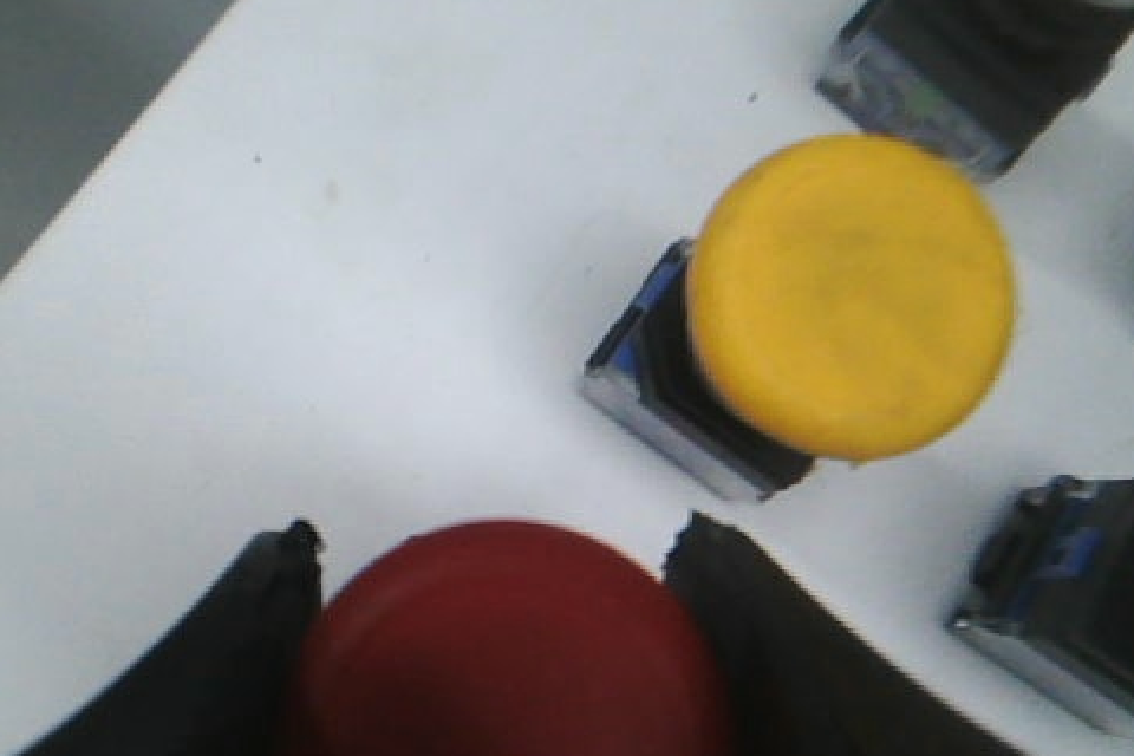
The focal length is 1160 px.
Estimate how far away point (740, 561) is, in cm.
11.1
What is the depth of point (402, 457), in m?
0.202
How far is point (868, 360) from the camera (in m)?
0.132
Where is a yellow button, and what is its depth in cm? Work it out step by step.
Location: (849, 270)
Opposite edges: (688, 297), (1012, 297)
Apparent size = 1012 - 688 = 324 px
Physical size ≈ 3.7 cm
Distance from the camera = focal length * physical size / apparent size = 1160 * 3.7 / 324 = 13.2 cm
